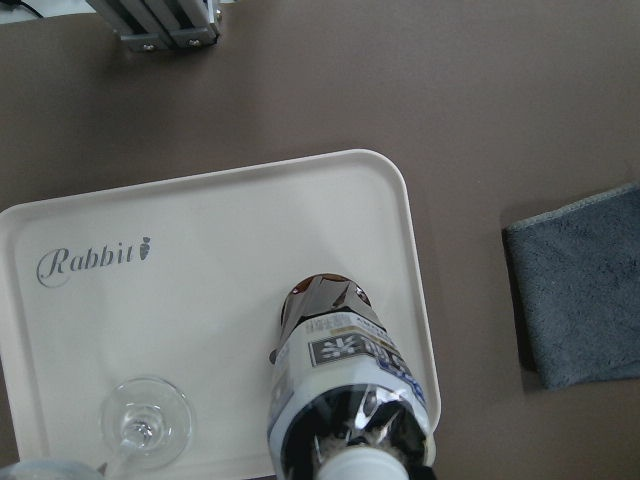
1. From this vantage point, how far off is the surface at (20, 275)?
About 33.7 centimeters from the camera.
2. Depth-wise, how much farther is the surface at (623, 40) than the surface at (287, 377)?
Looks like 12.4 centimeters.
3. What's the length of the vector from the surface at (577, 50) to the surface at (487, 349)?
22.8 centimeters
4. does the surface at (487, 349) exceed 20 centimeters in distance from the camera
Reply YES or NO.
YES.
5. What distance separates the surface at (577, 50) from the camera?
It's about 33.6 centimeters away.
